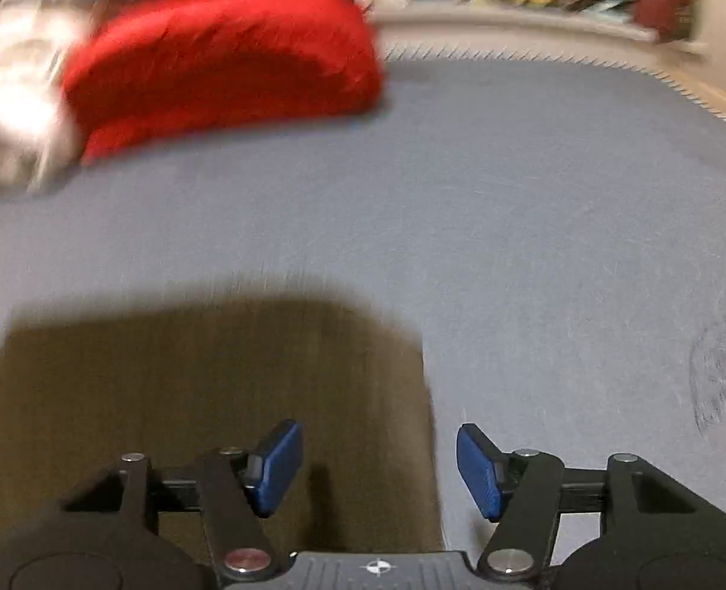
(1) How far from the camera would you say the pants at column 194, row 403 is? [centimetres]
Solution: 19.5
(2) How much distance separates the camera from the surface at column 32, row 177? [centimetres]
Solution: 69.5
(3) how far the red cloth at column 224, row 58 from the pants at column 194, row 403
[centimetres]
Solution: 60.0
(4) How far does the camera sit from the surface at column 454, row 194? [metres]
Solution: 0.488
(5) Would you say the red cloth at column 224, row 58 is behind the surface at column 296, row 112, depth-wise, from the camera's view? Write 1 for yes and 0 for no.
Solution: 0
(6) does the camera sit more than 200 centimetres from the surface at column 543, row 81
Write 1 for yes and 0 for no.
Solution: 0
